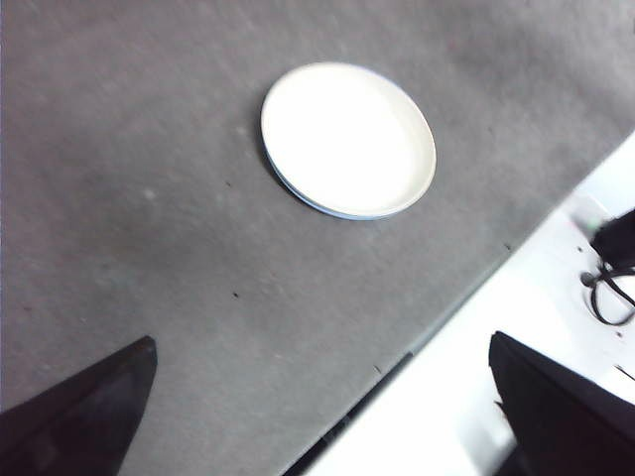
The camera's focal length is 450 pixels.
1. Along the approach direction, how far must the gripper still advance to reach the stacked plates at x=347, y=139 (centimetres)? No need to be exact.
43 centimetres.
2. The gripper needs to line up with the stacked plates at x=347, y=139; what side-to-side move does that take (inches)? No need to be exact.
Right: 1 inch.
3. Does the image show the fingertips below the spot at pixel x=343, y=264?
Yes.
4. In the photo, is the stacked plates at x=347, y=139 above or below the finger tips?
The stacked plates at x=347, y=139 appears above the finger tips in the photo.
